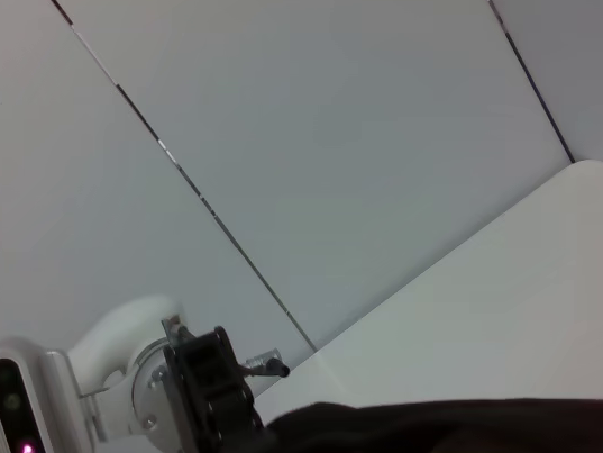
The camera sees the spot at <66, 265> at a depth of seventy-five centimetres.
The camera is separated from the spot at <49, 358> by thirty-five centimetres.
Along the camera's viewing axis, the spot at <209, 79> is seventy-four centimetres out.
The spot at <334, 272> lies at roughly eighty-three centimetres from the camera.
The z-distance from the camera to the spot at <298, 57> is seventy-six centimetres.
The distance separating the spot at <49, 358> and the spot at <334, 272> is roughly fifty centimetres.
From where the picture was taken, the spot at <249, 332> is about eighty-two centimetres away.
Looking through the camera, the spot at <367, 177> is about eighty-one centimetres away.
